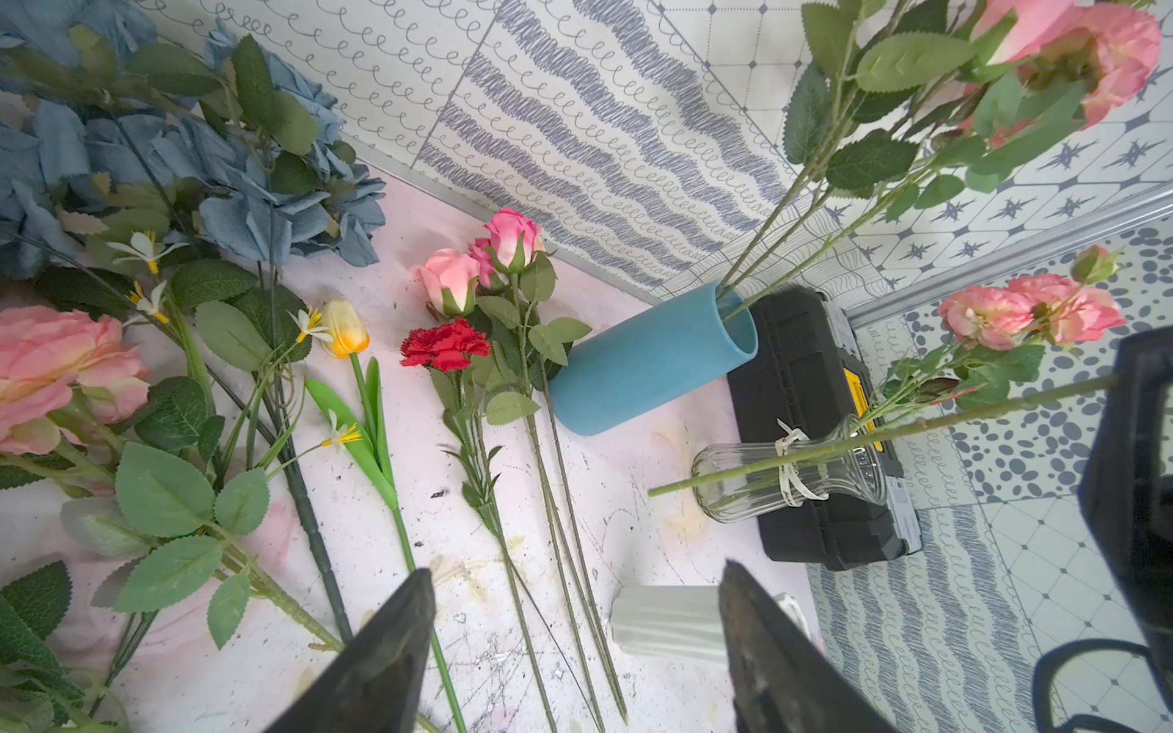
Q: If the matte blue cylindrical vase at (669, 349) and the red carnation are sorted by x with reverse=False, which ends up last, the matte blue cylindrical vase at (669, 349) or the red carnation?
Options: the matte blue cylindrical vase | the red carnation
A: the matte blue cylindrical vase
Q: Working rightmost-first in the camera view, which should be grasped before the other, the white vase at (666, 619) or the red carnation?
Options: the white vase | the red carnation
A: the white vase
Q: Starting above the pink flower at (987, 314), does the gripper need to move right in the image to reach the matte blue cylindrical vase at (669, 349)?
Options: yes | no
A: no
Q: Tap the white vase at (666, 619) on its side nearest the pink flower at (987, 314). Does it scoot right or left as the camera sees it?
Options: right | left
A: left
